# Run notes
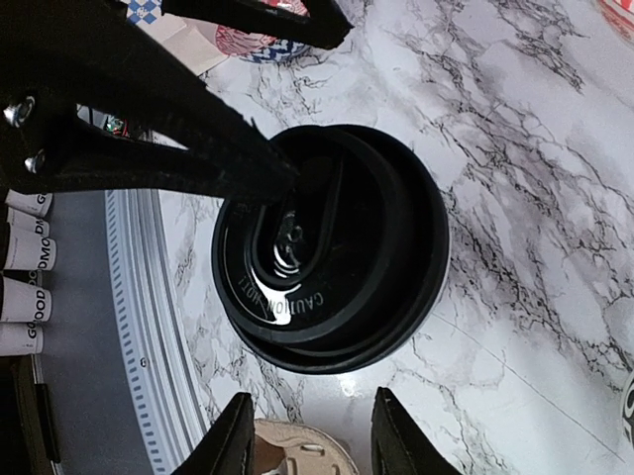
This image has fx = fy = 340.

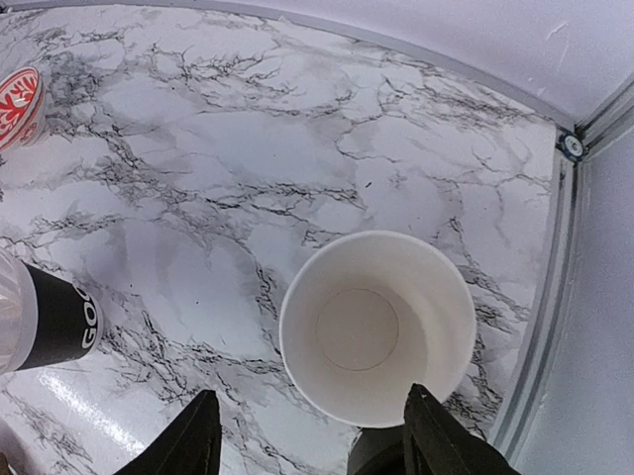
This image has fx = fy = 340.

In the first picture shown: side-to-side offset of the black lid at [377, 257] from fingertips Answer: right: 0.016 meters
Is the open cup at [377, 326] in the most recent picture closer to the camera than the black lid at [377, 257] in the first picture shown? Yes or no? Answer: no
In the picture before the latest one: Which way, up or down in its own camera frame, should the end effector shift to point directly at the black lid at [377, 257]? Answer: up
